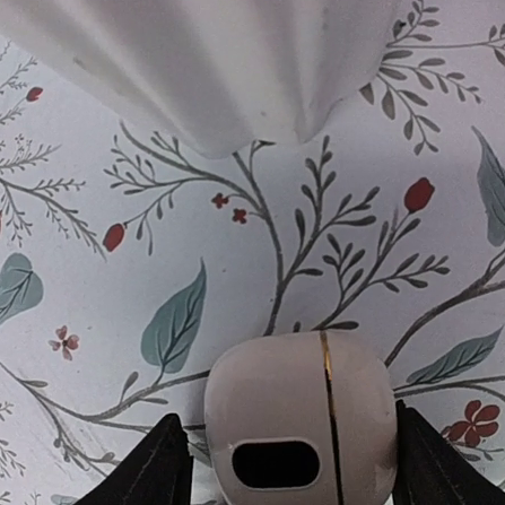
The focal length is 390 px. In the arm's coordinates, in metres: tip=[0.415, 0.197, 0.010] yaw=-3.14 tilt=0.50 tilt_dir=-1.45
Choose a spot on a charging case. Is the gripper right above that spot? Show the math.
Charging case: pixel (305, 400)
Going straight down, the gripper lands at: (289, 431)
Offset right in the image ~ 0.005 m
Offset up in the image ~ 0.015 m
Image right, in the arm's axes = (cos(yaw), sin(yaw)) = (cos(-3.14), sin(-3.14)) = (-1.000, -0.002)
Image up, in the arm's axes = (-sin(yaw), cos(yaw)) = (0.002, -1.000)
Move = offset right * image right + offset up * image up = 0.005 * (-1.000, -0.002) + 0.015 * (0.002, -1.000) = (-0.005, -0.015) m
New position = tip + move = (0.415, 0.197) + (-0.005, -0.015) = (0.410, 0.182) m
Length of the move = sqrt((-0.005)**2 + (-0.015)**2) = 0.016 m
Lined up (within 0.02 m)? 0.016 < 0.02, so yes
